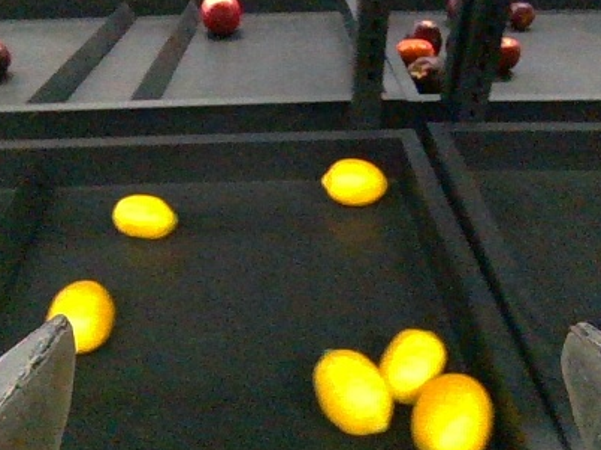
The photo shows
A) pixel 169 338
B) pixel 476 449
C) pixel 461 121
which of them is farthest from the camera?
pixel 461 121

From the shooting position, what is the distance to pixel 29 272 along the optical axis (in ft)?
2.469

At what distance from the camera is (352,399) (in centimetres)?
55.3

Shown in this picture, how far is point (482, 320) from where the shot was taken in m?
0.602

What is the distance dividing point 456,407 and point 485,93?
57.9 cm

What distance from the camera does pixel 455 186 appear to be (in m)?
0.797

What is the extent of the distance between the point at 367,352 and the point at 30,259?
0.454m

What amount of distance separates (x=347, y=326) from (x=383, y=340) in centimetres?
4.4

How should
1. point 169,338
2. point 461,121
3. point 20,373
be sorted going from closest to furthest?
point 20,373 < point 169,338 < point 461,121

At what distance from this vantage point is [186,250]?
2.597 feet

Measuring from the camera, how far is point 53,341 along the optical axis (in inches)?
3.49

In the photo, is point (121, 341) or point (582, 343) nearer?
point (582, 343)

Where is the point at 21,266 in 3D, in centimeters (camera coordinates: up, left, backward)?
(-5.5, 36.5, -76.1)

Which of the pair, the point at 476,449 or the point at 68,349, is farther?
the point at 476,449

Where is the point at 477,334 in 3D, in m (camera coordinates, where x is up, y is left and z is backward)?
(-0.108, -0.175, -0.603)

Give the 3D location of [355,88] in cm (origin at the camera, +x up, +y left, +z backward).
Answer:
(20.2, -8.0, -88.2)

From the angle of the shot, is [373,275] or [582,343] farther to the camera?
[373,275]

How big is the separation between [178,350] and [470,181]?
435mm

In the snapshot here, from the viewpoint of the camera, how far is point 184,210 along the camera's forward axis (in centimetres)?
86.4

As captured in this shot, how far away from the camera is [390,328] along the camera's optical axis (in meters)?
0.687

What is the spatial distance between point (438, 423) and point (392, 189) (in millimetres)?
462

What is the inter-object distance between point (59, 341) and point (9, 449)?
18 millimetres

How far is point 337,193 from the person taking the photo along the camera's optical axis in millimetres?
882
